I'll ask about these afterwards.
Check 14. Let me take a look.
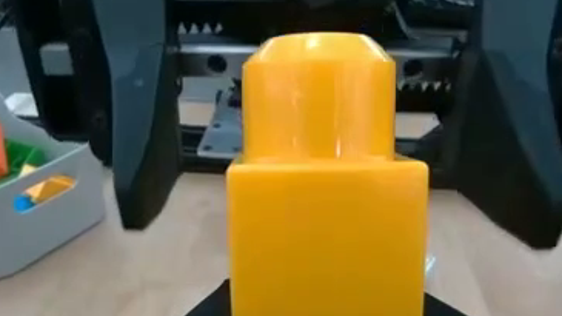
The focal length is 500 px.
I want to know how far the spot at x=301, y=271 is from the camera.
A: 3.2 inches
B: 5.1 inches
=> A
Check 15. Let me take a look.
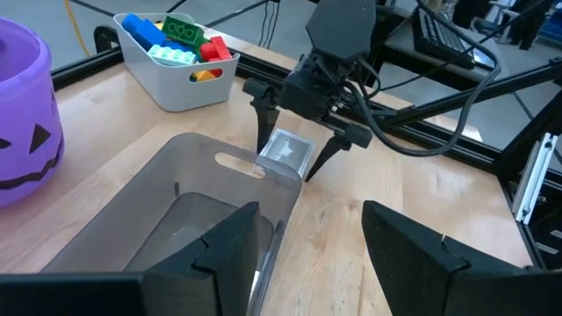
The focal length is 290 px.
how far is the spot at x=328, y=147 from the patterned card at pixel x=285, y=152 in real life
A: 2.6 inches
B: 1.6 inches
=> A
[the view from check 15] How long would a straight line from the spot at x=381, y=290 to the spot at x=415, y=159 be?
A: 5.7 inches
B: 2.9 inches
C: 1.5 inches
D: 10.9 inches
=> D
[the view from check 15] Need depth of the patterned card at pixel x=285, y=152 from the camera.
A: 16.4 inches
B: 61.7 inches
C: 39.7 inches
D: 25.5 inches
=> A
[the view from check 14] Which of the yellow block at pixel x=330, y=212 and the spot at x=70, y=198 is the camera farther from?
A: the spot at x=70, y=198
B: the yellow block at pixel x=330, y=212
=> A
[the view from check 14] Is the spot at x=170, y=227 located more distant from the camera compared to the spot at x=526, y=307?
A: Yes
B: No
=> A
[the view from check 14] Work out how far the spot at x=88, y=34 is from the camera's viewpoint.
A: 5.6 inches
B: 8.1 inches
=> A
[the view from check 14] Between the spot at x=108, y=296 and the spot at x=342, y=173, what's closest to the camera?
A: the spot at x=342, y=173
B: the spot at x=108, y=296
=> A
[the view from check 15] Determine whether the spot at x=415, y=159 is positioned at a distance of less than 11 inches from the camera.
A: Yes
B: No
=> B
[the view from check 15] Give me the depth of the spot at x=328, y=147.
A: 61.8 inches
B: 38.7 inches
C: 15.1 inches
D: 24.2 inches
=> C
